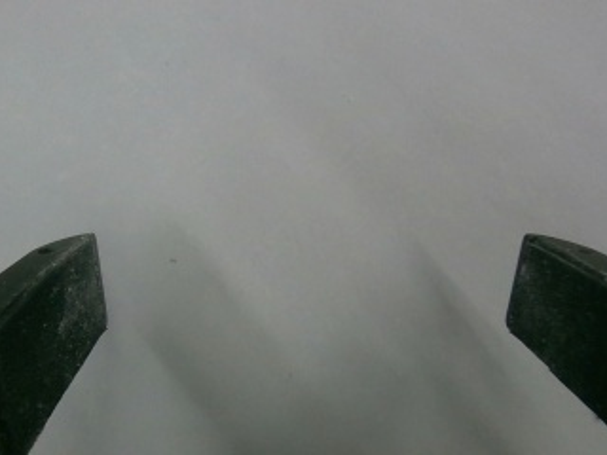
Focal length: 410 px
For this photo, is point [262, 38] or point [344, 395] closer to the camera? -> point [344, 395]
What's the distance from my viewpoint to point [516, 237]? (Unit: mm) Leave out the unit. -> 121
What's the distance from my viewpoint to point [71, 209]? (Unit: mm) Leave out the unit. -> 112
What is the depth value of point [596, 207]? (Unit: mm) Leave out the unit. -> 126
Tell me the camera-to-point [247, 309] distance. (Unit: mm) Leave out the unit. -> 109
